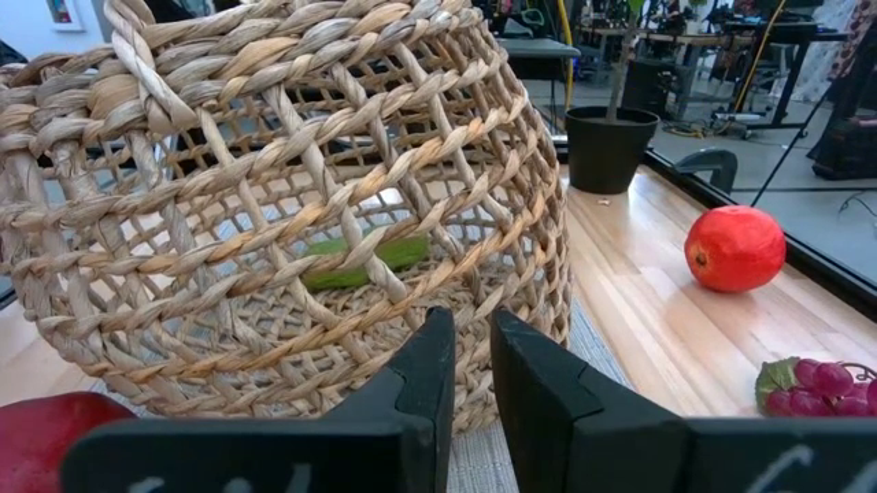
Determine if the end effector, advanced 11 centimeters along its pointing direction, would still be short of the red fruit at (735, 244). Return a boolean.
true
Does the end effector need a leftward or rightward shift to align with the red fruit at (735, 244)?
right
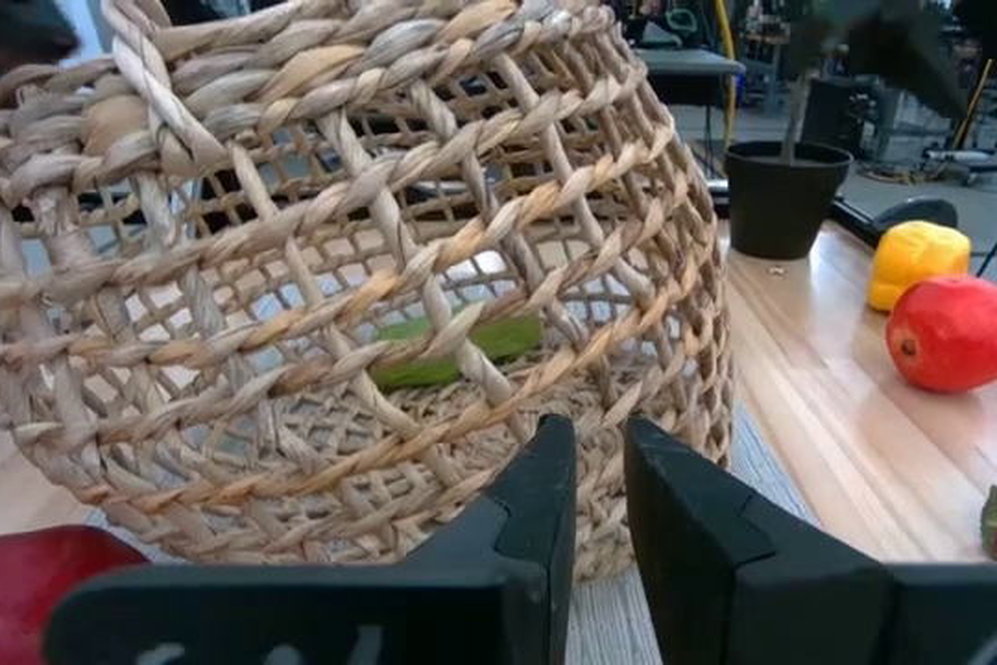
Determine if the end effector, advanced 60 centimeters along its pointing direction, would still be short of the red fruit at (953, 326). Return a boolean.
false
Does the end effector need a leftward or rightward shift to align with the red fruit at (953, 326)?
right
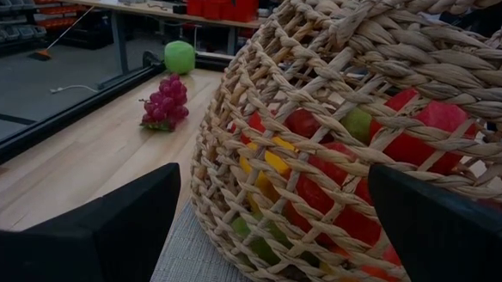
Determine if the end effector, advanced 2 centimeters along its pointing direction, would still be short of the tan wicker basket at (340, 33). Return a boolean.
true
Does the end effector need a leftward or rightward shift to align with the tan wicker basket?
right
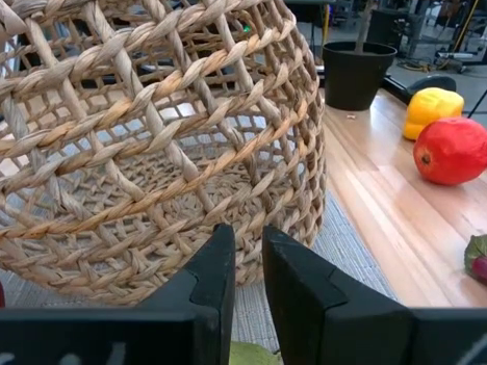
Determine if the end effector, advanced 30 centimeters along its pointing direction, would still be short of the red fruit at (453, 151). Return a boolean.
false
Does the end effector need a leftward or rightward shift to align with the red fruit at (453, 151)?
right
